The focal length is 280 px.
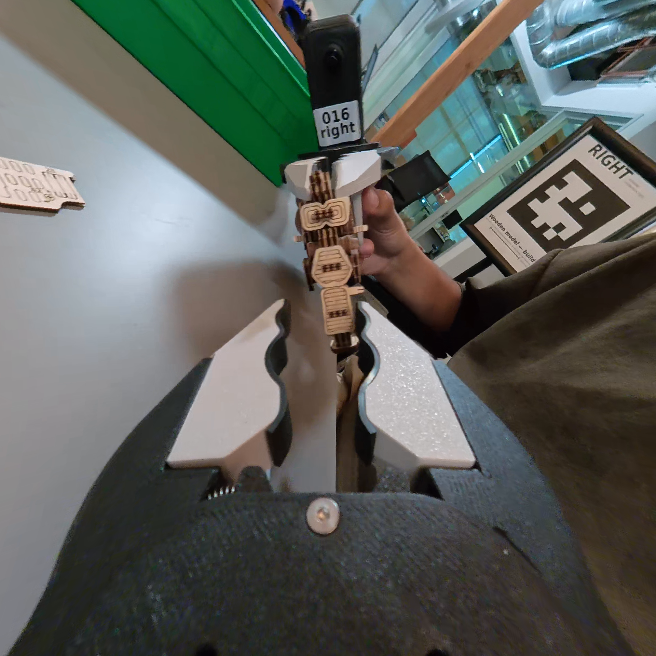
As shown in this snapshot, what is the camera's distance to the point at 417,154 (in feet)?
15.571

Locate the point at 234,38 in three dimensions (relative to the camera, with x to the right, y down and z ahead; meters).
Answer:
(-0.089, -0.275, 0.262)

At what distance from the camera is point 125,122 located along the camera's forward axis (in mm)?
211

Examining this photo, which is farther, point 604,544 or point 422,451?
point 604,544

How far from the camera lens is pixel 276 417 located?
0.073m

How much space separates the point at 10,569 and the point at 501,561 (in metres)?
0.123

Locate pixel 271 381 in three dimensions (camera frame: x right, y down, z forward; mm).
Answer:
(-17, 16, 84)

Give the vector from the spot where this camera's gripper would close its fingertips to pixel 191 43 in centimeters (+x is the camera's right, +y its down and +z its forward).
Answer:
(-13.1, -25.9, 11.1)

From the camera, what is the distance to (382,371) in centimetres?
8.8

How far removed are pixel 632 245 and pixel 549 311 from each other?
0.323 ft

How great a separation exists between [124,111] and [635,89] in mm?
3947

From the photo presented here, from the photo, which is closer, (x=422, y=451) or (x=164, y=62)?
(x=422, y=451)

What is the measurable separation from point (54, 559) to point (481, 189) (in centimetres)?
440.5

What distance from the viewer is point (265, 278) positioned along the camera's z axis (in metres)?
0.240

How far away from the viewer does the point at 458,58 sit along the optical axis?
202.2 cm

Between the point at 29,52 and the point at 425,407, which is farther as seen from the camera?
the point at 29,52

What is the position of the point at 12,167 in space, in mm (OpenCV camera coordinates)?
(-148, -75, 129)

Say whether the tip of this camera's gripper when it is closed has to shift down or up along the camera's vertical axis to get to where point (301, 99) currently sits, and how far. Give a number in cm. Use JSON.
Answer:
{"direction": "up", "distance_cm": 23.3}

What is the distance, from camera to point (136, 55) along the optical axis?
27.1cm

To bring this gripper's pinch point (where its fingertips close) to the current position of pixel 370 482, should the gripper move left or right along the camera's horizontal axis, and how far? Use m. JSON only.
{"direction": "right", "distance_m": 0.029}

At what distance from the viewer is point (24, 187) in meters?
0.129

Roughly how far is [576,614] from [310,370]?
0.603ft

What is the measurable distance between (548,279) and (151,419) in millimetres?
375

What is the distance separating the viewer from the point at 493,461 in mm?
63

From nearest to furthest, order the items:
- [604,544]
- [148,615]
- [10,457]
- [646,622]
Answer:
[148,615] < [10,457] < [646,622] < [604,544]

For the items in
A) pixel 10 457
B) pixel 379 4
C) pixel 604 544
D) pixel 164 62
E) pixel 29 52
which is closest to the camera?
pixel 10 457

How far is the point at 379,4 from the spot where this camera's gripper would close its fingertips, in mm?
6815
